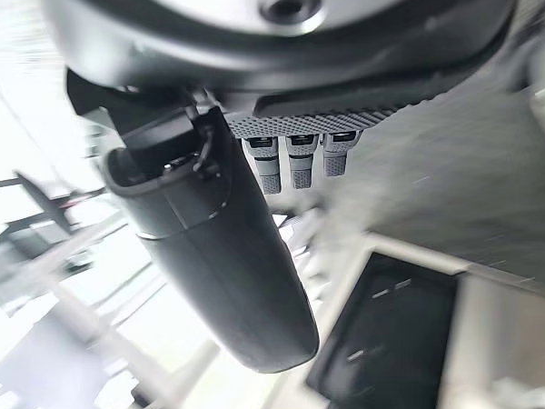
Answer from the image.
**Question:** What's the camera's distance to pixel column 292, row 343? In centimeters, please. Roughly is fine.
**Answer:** Approx. 9 cm.

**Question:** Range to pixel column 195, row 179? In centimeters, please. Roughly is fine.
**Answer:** Approx. 6 cm.

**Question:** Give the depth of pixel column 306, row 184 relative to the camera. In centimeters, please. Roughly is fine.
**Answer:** Approx. 18 cm.

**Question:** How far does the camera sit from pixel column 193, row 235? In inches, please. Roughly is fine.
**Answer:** Approx. 3 in.

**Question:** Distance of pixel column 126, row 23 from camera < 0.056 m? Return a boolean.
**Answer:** True

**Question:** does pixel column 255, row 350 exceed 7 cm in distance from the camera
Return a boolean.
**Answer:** True

